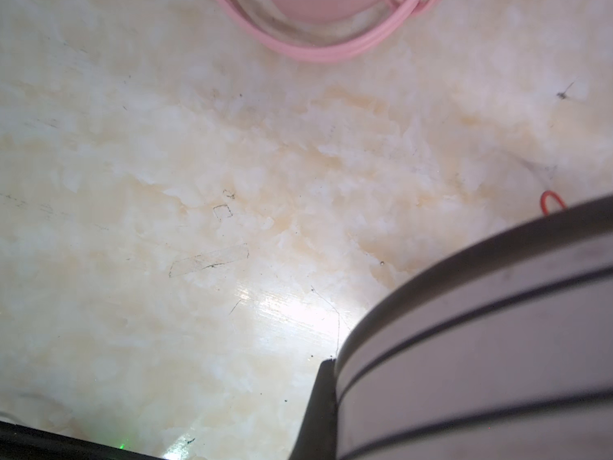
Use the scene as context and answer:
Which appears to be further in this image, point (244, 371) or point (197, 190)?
point (244, 371)

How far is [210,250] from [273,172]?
82 mm

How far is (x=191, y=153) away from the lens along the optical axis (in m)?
0.234

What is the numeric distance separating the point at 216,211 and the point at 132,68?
11.8cm

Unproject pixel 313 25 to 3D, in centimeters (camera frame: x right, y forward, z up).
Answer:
(0.6, 21.2, 15.0)

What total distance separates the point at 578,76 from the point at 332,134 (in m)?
0.219

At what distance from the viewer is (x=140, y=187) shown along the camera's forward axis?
0.792ft

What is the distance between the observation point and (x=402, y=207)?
23.0 cm

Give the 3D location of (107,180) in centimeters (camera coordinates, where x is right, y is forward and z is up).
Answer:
(-15.8, 24.2, 3.8)

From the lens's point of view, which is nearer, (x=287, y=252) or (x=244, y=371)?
(x=287, y=252)

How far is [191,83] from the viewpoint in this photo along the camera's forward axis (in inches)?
8.88

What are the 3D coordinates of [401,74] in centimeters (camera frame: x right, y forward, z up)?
(7.9, 21.3, 11.9)

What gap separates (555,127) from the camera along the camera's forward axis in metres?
0.211

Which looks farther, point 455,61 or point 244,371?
point 244,371

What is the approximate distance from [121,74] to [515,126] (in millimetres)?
323

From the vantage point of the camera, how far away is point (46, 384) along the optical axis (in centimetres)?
27.5

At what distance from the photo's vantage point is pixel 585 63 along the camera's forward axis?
0.201m

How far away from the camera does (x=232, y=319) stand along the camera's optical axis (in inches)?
10.07

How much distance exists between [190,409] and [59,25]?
309mm

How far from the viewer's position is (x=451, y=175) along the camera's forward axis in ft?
0.733

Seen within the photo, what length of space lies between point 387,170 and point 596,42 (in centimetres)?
20.7
